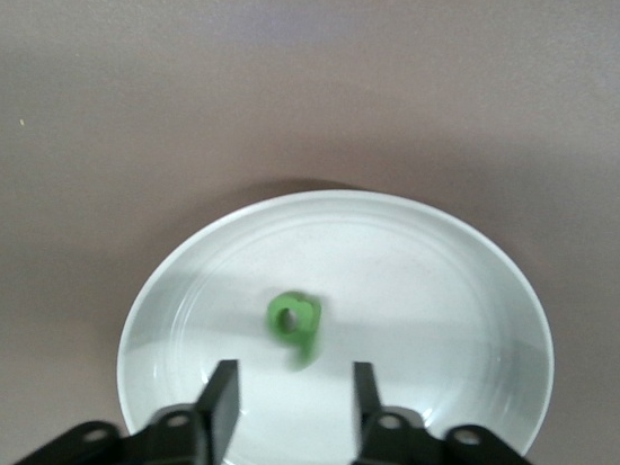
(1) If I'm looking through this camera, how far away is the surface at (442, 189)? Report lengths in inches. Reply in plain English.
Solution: Roughly 7.5 inches from the viewpoint.
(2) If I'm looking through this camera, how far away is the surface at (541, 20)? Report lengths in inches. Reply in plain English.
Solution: Roughly 6.6 inches from the viewpoint.
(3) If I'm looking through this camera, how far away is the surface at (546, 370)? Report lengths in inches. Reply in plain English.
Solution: Roughly 7.6 inches from the viewpoint.
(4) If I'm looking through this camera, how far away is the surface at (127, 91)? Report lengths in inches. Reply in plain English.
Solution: Roughly 7.1 inches from the viewpoint.
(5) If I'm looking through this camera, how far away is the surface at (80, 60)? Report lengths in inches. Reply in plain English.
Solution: Roughly 7.0 inches from the viewpoint.
